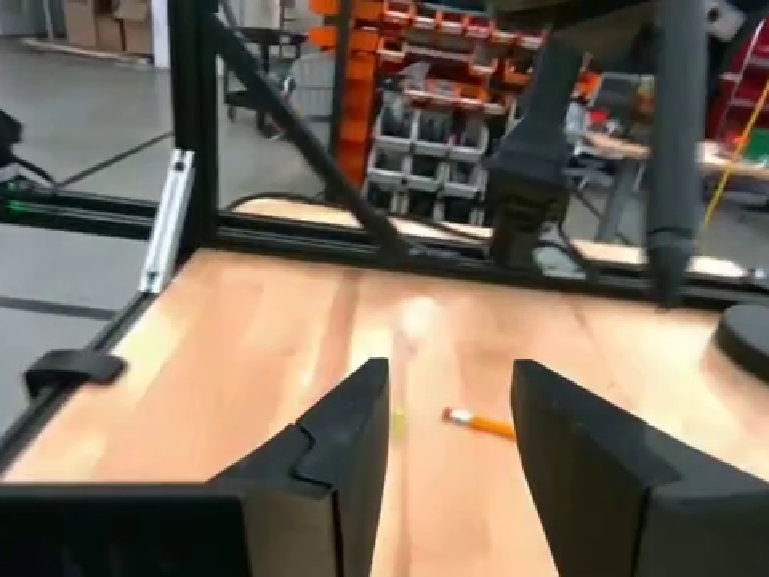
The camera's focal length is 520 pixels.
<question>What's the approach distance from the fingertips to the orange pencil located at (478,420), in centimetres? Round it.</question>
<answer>23 centimetres</answer>
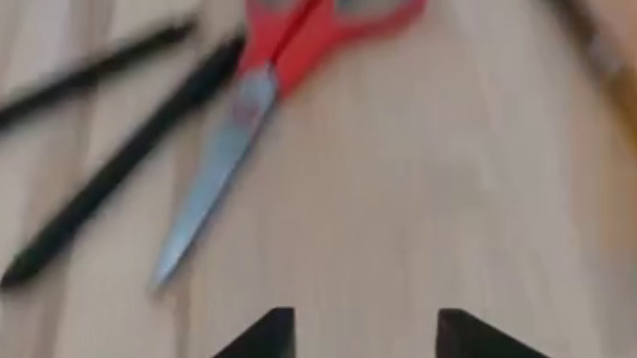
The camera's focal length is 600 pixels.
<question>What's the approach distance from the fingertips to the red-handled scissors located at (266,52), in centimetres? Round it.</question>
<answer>16 centimetres</answer>
